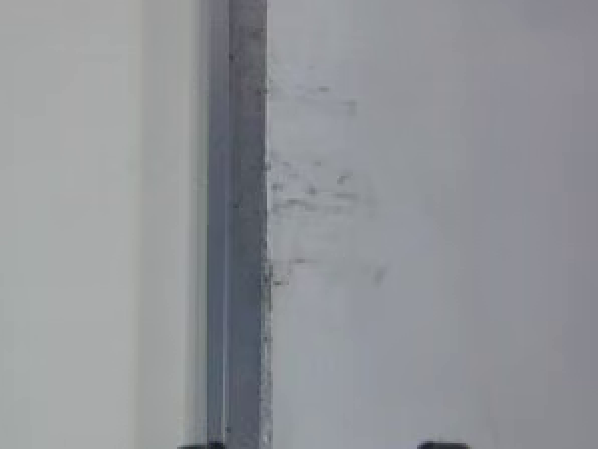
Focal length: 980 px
1. what's the real distance the point at (346, 25) to the point at (135, 305)
No need to be exact. Say it as you would aloud.
ninety-eight millimetres
2. what's the real distance the point at (498, 441) to the point at (550, 153)
No need to be exact. Say it as you would aloud.
eighty-five millimetres
3. what's the real distance the point at (594, 281) to the point at (229, 347)
No need to be exact. Say it as you would aloud.
one hundred ten millimetres
4. Where along the depth axis is the point at (326, 137), counting from the camera? No need to be exact. Say it as you would aloud.
two hundred seventy-five millimetres
5. The point at (550, 153) is how far from the camera? No need to be exact. Say it as you would aloud.
two hundred ninety millimetres
6. Would you say the point at (135, 305) sits under 130 millimetres away from the camera?
no
7. Does the point at (346, 25) lie beyond 400 millimetres of the camera?
no
